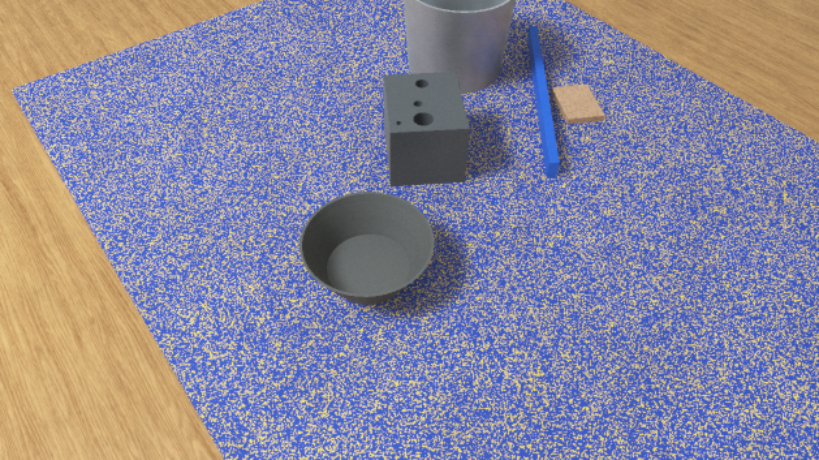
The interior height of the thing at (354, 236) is 32 mm.
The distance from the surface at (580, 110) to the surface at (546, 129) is 61 mm.
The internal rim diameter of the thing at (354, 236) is 97 mm.
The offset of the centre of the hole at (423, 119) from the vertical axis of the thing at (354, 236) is 120 mm.
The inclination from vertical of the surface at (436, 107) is 90°.
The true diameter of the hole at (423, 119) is 17 mm.
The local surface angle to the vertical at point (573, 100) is 90°.
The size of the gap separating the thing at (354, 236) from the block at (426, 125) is 45 mm.
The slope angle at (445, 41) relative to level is 86°.
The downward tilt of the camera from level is 50°.
